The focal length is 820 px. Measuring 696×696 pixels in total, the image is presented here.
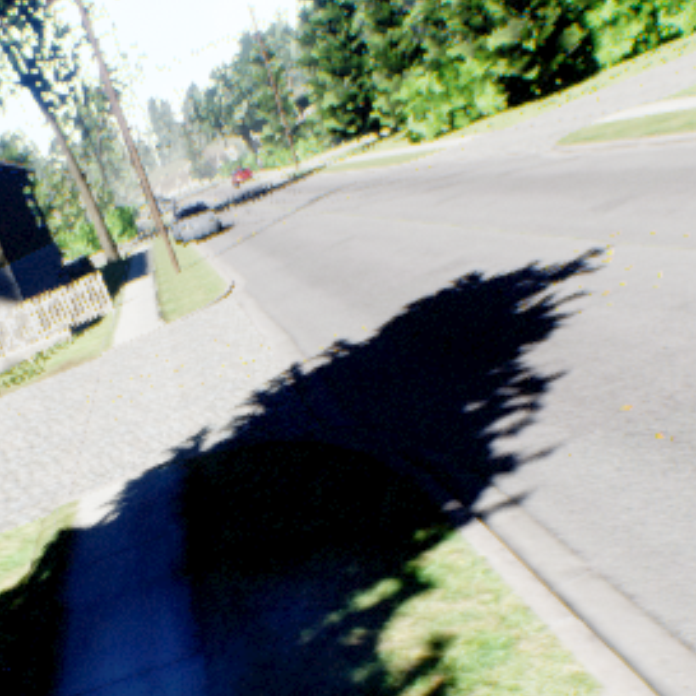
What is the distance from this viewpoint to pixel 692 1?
47.3 meters

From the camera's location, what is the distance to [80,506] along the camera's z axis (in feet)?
28.7

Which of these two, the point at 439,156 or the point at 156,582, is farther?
the point at 439,156

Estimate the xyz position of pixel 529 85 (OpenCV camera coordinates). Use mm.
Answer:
(7558, -11336, 43035)

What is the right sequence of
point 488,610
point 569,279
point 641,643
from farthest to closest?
point 569,279 → point 488,610 → point 641,643

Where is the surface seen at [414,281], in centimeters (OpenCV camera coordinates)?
(98, -101, 1476)

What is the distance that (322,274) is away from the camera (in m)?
18.7

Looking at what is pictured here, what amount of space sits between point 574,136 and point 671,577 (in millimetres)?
21632

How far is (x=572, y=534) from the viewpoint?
18.5 feet

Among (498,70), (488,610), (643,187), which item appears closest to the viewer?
(488,610)

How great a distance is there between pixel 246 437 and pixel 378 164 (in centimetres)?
3476

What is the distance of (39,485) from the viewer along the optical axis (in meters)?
10.3

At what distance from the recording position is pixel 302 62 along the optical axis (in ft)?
274

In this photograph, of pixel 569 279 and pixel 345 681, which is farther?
pixel 569 279

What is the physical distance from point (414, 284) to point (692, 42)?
32983 mm

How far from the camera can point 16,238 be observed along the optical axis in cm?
3071

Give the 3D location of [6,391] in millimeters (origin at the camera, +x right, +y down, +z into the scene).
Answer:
(-8214, 913, 18799)

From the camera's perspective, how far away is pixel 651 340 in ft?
28.3

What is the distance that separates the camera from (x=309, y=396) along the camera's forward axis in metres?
10.3

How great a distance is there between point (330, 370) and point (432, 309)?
209 centimetres

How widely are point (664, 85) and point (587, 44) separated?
17745mm

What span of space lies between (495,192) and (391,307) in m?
8.70

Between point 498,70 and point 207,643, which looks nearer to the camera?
point 207,643
